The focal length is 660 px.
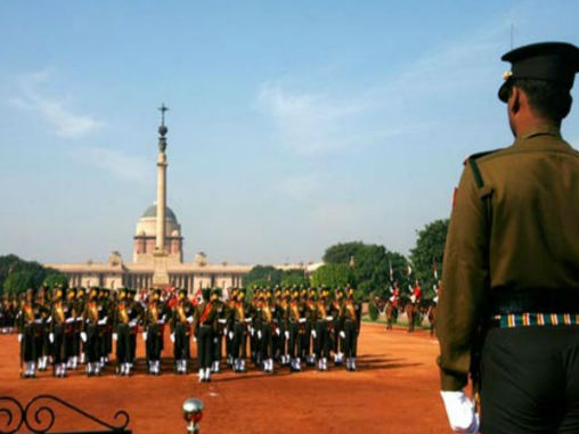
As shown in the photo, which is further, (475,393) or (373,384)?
(373,384)

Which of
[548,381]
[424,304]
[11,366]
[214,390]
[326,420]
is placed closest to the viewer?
[548,381]

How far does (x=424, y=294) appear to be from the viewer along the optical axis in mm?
54300

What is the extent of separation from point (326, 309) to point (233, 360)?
3.16m

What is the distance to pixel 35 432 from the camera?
418 centimetres

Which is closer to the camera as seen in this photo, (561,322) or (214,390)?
(561,322)

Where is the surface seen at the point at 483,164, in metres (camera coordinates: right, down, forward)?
(0.88, -0.24, 3.00)

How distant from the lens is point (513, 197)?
2.88 meters

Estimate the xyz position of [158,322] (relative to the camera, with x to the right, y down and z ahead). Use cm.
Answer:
(-378, 307, 1903)

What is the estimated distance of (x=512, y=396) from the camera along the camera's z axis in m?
2.72

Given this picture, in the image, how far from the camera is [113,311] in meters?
19.8

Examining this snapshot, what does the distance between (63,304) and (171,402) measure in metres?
6.84

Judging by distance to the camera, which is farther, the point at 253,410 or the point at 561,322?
the point at 253,410

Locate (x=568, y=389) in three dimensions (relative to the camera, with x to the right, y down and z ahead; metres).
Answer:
(1.12, 0.69, 2.70)

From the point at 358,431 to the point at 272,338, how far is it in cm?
942

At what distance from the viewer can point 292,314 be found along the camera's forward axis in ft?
65.4

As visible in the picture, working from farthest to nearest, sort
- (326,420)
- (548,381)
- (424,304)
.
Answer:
(424,304), (326,420), (548,381)

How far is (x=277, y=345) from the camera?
2044 centimetres

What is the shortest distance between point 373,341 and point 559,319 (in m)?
28.5

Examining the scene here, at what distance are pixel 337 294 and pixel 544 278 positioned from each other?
18.1 metres

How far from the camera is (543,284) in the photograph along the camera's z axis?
2.84 m

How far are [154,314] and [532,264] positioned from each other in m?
17.3

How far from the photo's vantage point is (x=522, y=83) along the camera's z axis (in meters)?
3.10
